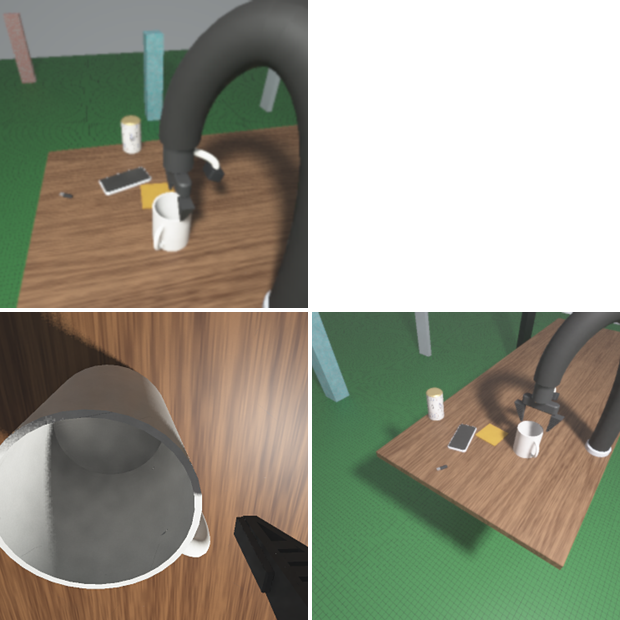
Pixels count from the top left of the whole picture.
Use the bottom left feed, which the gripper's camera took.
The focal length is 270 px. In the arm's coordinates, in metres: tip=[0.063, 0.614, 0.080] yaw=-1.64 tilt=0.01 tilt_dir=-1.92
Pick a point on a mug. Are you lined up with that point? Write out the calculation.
Mug: at (96, 485)
Going straight down, the gripper lands at: (119, 420)
Gap right in the image ≈ -0.018 m
Gap up in the image ≈ -0.044 m
Image right, in the arm's axes = (cos(yaw), sin(yaw)) = (cos(-1.64), sin(-1.64)) = (-0.069, -0.998)
Image up, in the arm's axes = (-sin(yaw), cos(yaw)) = (0.998, -0.069)
Move = gap right * image right + gap up * image up = -0.018 * (-0.069, -0.998) + (-0.044) * (0.998, -0.069) = (-0.043, 0.021) m
Target = tip + move = (0.063, 0.614) + (-0.043, 0.021) = (0.020, 0.635) m
Length of the move = sqrt((-0.043)^2 + 0.021^2) = 0.048 m
Lined up (within 0.02 m)? 0.048 >= 0.02, so no
